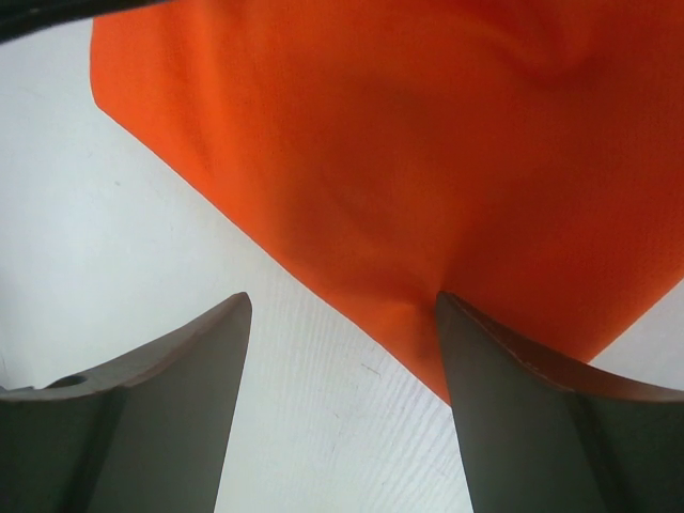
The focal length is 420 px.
**Question:** Is the point at column 161, row 484 less than 1.9 in from the camera? Answer in JSON.
**Answer:** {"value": false}

**Question:** How far into the scene is the orange t-shirt near column 428, row 139, counting from the camera (inches)? Answer in JSON.
**Answer:** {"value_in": 5.3}

**Question:** How much farther from the viewer is the point at column 198, row 305 than the point at column 241, row 233 (inches)? Answer in JSON.
**Answer:** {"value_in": 1.3}

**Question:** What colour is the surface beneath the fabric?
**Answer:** White

**Question:** what is the distance from camera to the point at column 148, row 226 minus the distance to the point at column 653, row 302
(Unit: inches) Answer in JSON.
**Answer:** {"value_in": 4.2}

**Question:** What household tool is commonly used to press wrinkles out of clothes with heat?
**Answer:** An iron

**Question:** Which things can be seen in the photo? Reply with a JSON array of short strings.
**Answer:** ["orange cloth", "white surface", "gripper fingers"]

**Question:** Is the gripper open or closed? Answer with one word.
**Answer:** Open

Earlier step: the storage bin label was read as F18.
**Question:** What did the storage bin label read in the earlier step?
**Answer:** F18

